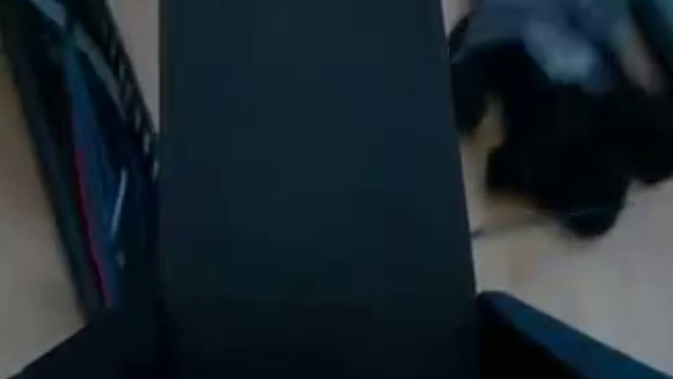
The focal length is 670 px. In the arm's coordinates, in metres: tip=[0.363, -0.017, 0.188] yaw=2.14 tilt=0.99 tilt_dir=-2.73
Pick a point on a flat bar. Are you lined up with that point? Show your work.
Flat bar: at (302, 185)
Going straight down, the gripper lands at: (316, 318)
Offset right in the image ≈ -0.007 m
Offset up in the image ≈ 0.013 m
Image right, in the arm's axes = (cos(yaw), sin(yaw)) = (cos(2.14), sin(2.14)) = (-0.539, 0.842)
Image up, in the arm's axes = (-sin(yaw), cos(yaw)) = (-0.842, -0.539)
Move = offset right × image right + offset up × image up = -0.007 × (-0.539, 0.842) + 0.013 × (-0.842, -0.539) = (-0.007, -0.013) m
New position = tip + move = (0.363, -0.017) + (-0.007, -0.013) = (0.356, -0.030) m
Length of the move = √((-0.007)² + (-0.013)²) = 0.015 m
Lined up (within 0.02 m)? 0.015 < 0.02, so yes
